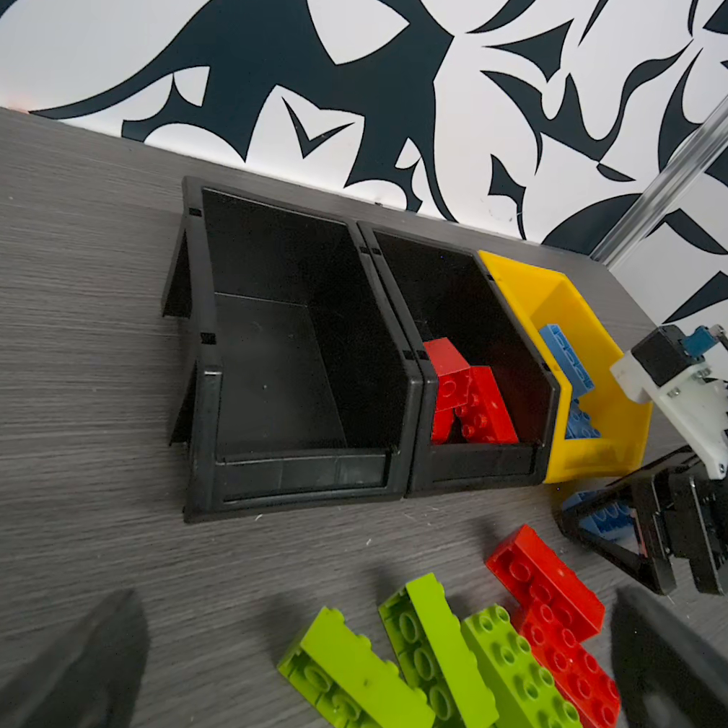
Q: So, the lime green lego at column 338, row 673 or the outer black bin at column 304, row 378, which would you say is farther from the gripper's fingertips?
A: the outer black bin
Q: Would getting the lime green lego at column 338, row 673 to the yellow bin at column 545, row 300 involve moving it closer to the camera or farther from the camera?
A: farther
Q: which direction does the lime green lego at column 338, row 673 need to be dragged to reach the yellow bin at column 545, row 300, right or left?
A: right
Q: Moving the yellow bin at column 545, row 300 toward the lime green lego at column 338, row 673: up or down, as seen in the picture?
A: down
